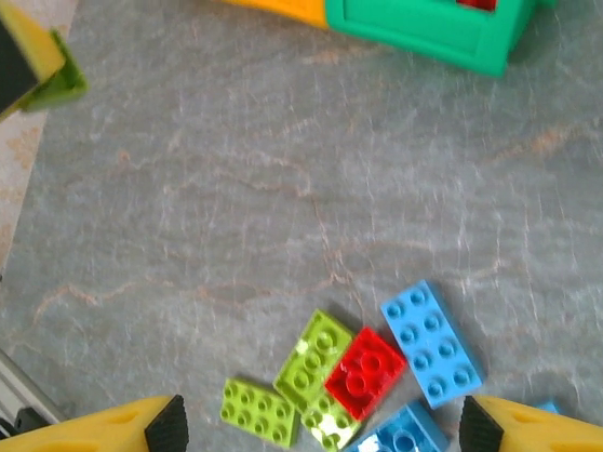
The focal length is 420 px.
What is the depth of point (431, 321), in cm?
23.7
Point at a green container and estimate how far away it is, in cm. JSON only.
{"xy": [473, 38], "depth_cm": 21.8}
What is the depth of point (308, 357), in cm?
28.5
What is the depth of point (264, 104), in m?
0.337
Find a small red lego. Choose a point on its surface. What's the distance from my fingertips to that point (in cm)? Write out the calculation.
Where the fingertips would meet: at (322, 414), depth ≈ 9.3 cm
Small red lego: at (371, 367), depth ≈ 25.2 cm
Forward = object depth - fingertip depth = 25.2 - 9.3 = 15.9 cm
Right of the fingertips ≈ 3.0 cm
Down from the fingertips ≈ 3.1 cm
Total distance = √(forward² + right² + down²) = √(15.9² + 3.0² + 3.1²) = 16.5 cm
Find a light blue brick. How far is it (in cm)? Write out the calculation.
Position in the image: (447, 370)
Edges: (407, 356), (458, 329)
Span in the image = √((458 - 407)² + (356 - 329)²) = 58 px
Real span ≈ 3.3 cm
Depth = focal length · real span / span in the image = 420 · 3.3 / 58 = 23.9 cm
